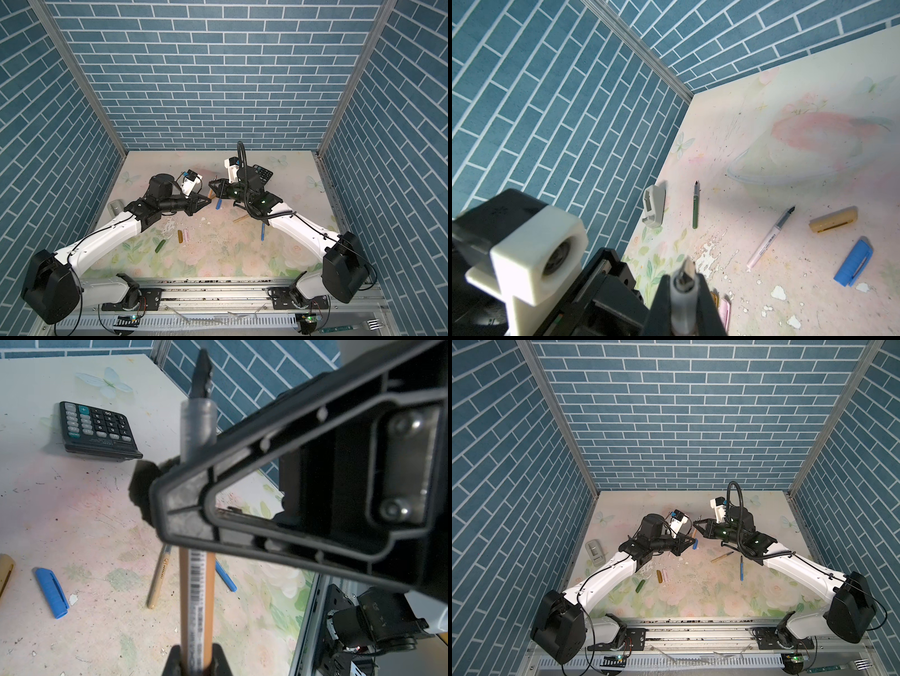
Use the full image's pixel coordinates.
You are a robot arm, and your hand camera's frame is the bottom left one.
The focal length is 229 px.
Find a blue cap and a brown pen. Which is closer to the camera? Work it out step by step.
Blue cap: pixel (51, 592), depth ≈ 26.4 cm
Brown pen: pixel (197, 599), depth ≈ 7.6 cm
Compare the depths: 7.6 < 26.4
Closer: brown pen
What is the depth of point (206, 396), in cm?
6.4
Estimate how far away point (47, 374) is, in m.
0.447
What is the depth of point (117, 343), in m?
0.587
